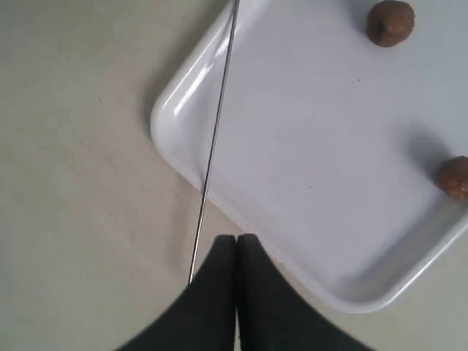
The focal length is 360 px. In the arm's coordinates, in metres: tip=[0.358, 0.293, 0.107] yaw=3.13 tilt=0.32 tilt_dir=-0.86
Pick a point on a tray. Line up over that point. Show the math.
Tray: at (340, 124)
Going straight down, the gripper lands at: (271, 192)
Error right in the picture ≈ 0.040 m
Error up in the picture ≈ 0.045 m
Picture right, in the arm's axes = (cos(yaw), sin(yaw)) = (cos(3.13), sin(3.13)) = (-1.000, 0.012)
Picture up, in the arm's axes = (-sin(yaw), cos(yaw)) = (-0.012, -1.000)
Move = error right · picture right + error up · picture up = 0.040 · (-1.000, 0.012) + 0.045 · (-0.012, -1.000) = (-0.041, -0.045) m
Goal = tip + move = (0.358, 0.293) + (-0.041, -0.045) = (0.317, 0.248) m
Length of the move = √((-0.041)² + (-0.045)²) = 0.061 m
Lined up to begin with (within 0.02 m)? 0.061 ≥ 0.02, so no
